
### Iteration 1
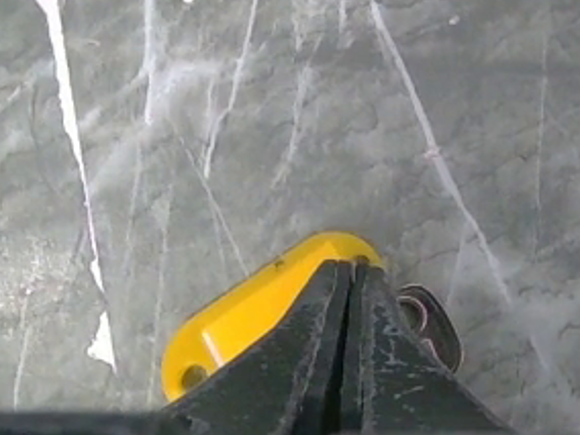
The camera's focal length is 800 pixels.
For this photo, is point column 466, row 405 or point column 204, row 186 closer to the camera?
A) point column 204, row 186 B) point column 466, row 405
B
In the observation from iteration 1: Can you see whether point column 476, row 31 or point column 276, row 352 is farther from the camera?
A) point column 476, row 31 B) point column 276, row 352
A

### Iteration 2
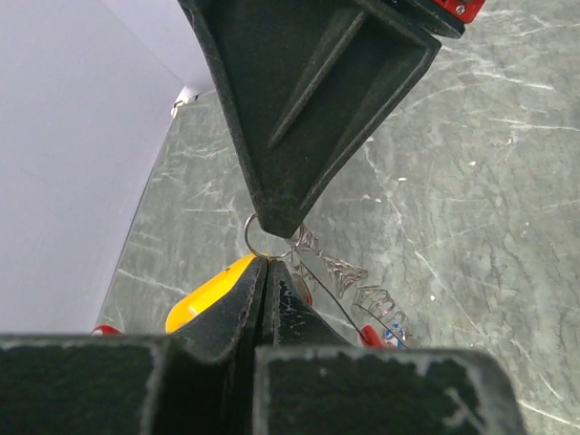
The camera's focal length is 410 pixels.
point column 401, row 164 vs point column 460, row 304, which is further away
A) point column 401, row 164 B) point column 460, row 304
A
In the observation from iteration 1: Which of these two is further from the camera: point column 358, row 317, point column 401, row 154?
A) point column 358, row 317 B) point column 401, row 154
B
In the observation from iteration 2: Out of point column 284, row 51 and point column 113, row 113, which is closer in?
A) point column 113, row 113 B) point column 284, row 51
B

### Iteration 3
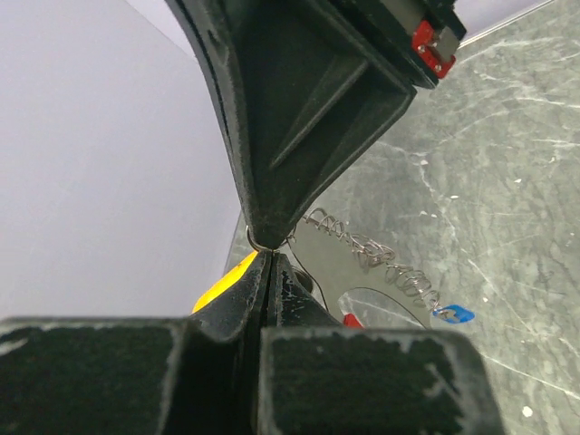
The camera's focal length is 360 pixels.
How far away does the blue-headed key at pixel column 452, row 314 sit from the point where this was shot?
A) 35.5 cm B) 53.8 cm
A

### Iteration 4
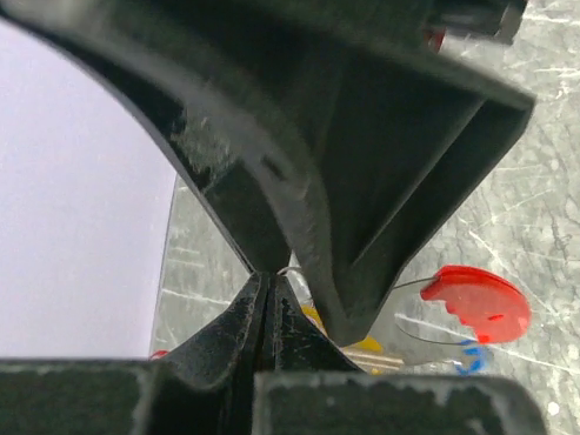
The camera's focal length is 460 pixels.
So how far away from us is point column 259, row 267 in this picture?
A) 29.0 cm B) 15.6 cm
B
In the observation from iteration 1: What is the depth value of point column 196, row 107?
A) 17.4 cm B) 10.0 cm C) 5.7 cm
A
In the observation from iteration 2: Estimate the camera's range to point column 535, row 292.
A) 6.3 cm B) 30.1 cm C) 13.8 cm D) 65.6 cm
B
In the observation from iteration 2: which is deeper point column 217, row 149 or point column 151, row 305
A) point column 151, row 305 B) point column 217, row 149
B
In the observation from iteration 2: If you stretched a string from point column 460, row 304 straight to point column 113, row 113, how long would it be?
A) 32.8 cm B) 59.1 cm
B
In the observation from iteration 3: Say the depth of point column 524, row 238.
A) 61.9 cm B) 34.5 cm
B
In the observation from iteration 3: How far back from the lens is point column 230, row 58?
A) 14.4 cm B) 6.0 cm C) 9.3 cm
C
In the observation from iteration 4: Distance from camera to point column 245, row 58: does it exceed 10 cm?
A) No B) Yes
A
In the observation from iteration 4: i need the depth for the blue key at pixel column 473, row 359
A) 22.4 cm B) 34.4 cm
B
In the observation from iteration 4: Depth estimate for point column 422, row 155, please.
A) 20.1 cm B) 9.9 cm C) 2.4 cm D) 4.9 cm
B
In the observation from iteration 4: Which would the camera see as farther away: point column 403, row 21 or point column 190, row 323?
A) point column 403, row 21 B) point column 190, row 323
B
